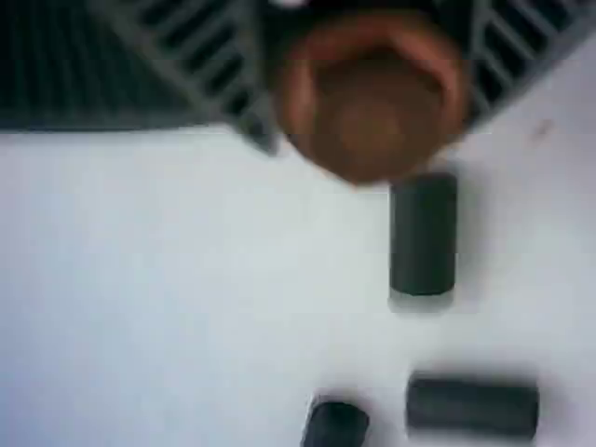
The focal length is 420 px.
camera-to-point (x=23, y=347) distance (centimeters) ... 19.8
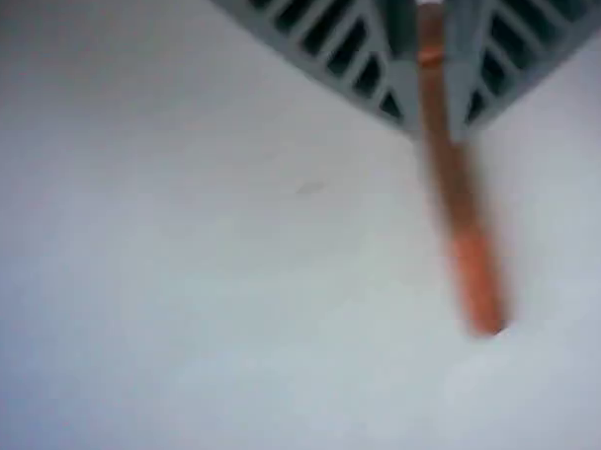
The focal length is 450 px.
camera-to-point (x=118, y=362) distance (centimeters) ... 17.7
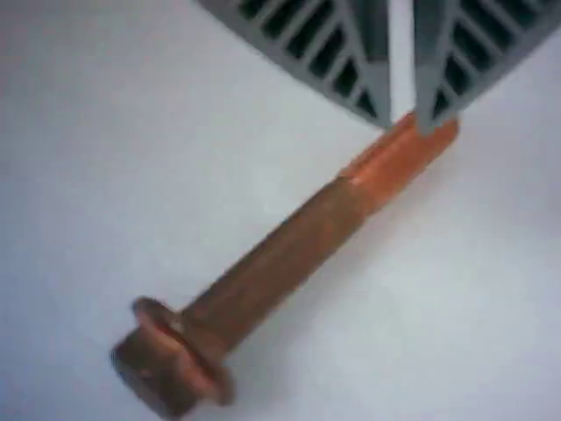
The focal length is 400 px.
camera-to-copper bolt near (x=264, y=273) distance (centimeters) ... 14.0
